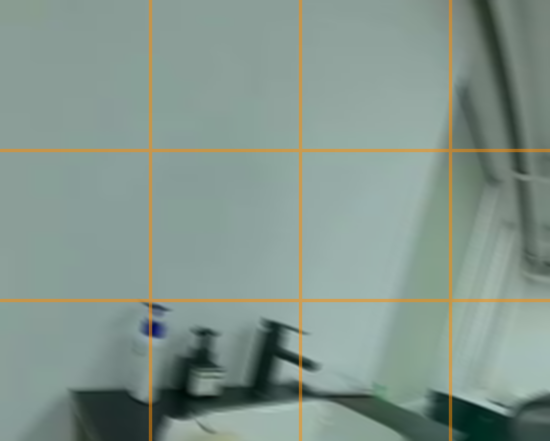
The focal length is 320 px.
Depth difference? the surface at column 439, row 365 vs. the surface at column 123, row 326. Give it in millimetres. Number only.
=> 1645
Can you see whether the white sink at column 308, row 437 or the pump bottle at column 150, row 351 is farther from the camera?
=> white sink
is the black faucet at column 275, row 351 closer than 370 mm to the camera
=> no
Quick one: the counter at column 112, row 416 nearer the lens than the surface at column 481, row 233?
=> yes
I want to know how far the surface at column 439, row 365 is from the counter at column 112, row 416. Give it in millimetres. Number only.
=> 2593
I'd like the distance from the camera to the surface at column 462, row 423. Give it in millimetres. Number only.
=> 1542
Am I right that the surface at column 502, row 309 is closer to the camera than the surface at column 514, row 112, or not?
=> no
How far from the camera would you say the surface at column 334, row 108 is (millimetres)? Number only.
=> 929
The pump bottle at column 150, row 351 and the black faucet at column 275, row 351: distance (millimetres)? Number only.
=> 298
